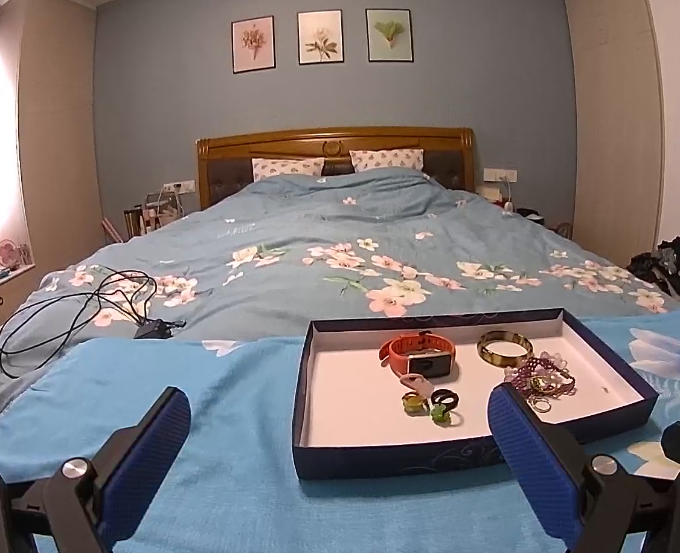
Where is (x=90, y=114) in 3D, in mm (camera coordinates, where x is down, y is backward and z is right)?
(-1262, -2200, -1920)

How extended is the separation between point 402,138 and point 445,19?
94.4 centimetres

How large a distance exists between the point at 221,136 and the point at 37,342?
2.04 metres

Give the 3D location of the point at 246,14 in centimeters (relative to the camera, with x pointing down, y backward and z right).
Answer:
(-178.5, -201.9, -63.5)

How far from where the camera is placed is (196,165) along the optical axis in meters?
2.36

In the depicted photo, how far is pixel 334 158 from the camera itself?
7.256 feet

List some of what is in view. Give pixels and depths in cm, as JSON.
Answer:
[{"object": "tray", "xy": [382, 462], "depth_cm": 21.7}]

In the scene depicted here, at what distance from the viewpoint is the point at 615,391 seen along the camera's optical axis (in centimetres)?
27.2

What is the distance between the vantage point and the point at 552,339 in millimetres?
378

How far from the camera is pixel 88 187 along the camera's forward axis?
229.1cm

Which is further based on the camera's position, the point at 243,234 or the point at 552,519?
the point at 243,234

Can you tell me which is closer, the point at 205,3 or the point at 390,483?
the point at 390,483

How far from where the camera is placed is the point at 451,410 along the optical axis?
0.28 meters

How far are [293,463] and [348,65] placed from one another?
2.42 m

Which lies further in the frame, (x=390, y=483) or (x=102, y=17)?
(x=102, y=17)

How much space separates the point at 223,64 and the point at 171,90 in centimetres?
42.6

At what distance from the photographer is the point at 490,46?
2031mm

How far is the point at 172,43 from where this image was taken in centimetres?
208.0
